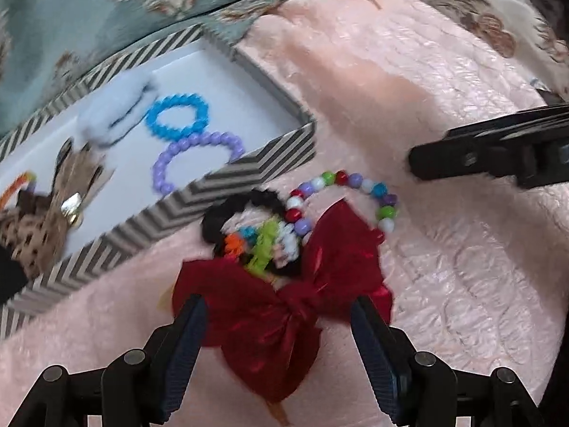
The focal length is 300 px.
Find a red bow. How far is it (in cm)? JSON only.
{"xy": [267, 333], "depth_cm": 13.5}
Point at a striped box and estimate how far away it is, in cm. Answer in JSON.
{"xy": [290, 150], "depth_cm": 18.2}
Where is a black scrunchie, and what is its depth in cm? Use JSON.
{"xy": [267, 200], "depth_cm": 18.1}
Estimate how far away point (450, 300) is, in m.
0.14
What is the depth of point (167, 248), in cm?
18.3
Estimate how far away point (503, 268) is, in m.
0.14
